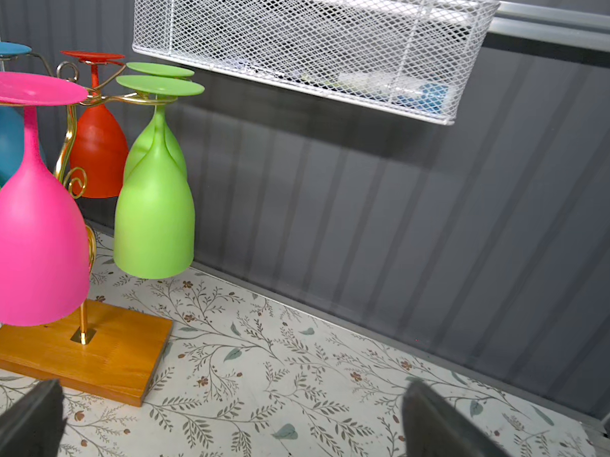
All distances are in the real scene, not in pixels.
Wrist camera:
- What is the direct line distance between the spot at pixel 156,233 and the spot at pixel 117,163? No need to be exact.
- approximately 0.19 m
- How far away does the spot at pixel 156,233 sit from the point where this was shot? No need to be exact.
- approximately 0.29 m
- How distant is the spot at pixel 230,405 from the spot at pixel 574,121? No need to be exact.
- approximately 0.53 m
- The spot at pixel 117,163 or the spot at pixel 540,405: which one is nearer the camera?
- the spot at pixel 117,163
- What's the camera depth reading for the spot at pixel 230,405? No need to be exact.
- approximately 0.44 m
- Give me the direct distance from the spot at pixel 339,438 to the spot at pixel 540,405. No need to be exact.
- approximately 0.33 m
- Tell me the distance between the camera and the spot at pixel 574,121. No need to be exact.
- approximately 0.48 m
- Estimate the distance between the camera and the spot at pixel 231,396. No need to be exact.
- approximately 0.45 m
